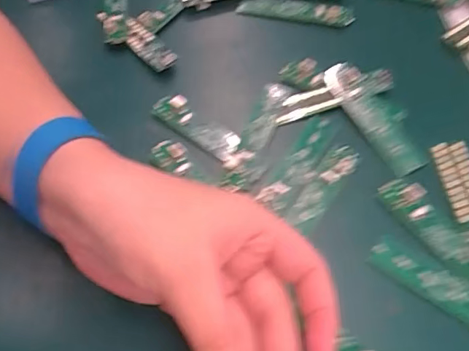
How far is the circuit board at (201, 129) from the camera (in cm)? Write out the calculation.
Endpoints: (158, 100), (235, 153)
Real size ~ 5.9 cm
Apparent size = sqrt((235 - 158)**2 + (153 - 100)**2) = 93 px
Focal length ~ 490 px
Distance from the camera = focal length * real size / apparent size = 490 * 5.9 / 93 = 31.1 cm
